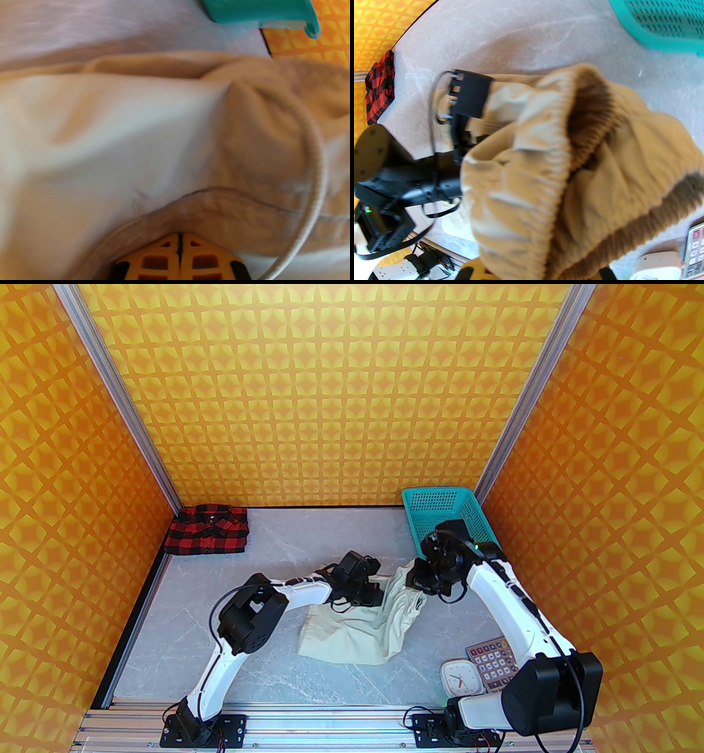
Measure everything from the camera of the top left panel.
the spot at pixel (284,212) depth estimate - 6.4 centimetres
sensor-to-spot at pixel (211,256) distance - 6.6 centimetres
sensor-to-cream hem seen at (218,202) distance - 8.1 centimetres
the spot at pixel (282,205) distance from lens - 6.5 centimetres
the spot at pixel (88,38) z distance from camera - 7.3 centimetres
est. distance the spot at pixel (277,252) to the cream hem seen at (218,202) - 3.9 centimetres
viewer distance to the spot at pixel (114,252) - 6.3 centimetres
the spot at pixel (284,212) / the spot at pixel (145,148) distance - 6.5 centimetres
